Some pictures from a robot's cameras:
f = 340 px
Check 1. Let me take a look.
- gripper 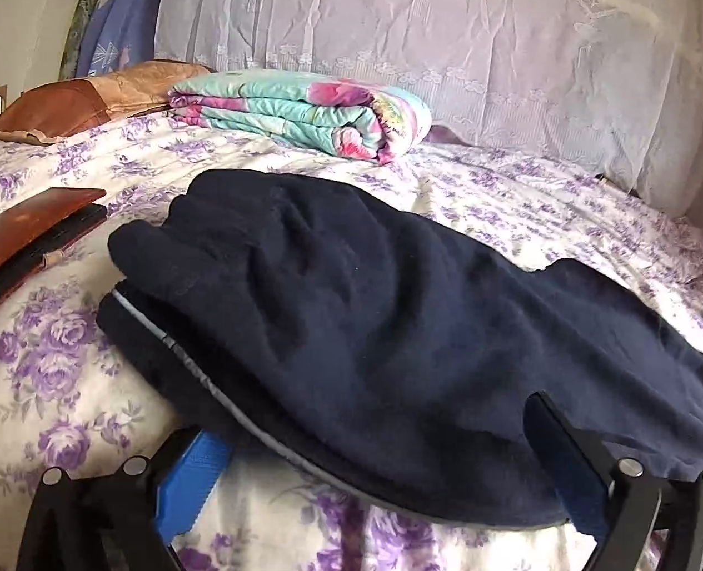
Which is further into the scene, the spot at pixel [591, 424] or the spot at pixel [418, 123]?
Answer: the spot at pixel [418, 123]
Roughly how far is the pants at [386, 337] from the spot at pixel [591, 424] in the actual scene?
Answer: around 4.8 in
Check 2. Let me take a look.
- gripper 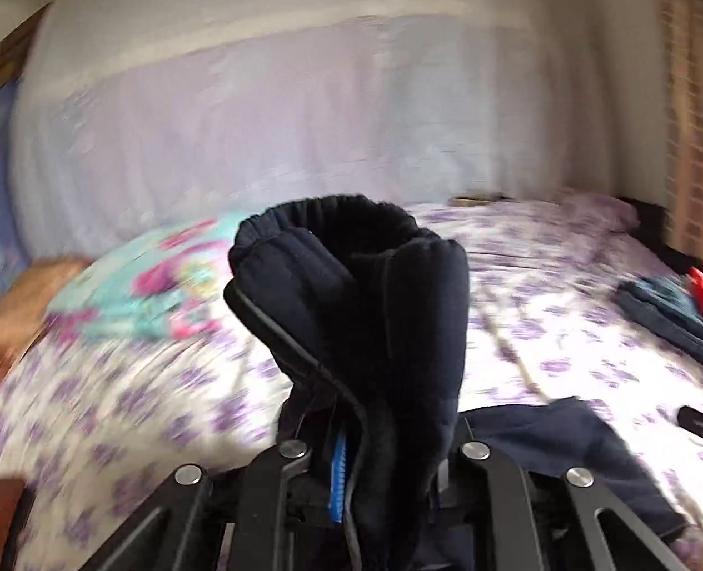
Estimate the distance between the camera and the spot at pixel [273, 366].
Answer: around 17.0 in
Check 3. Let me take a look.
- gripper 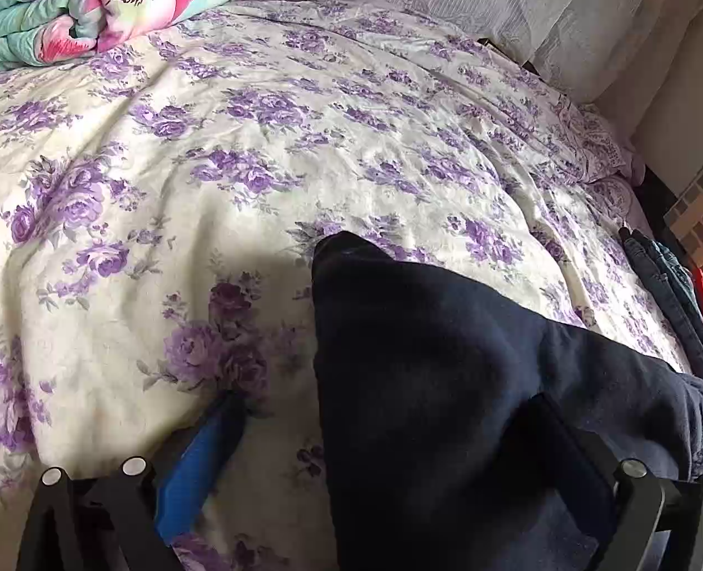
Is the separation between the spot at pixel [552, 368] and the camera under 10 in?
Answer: yes
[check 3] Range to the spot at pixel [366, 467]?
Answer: around 3.1 in
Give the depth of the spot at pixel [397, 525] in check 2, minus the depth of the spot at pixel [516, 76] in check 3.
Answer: -17.7 in
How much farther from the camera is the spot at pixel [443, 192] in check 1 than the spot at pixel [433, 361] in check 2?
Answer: 15.8 in
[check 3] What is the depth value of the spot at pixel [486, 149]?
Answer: around 15.6 in
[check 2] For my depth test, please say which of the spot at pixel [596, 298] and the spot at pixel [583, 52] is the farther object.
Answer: the spot at pixel [583, 52]
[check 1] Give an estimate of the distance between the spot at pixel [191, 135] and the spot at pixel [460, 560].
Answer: around 20.5 in
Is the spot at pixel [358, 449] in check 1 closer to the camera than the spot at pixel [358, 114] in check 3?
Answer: yes
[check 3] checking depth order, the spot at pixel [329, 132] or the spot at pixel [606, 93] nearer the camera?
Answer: the spot at pixel [329, 132]
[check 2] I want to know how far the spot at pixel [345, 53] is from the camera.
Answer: around 28.2 in
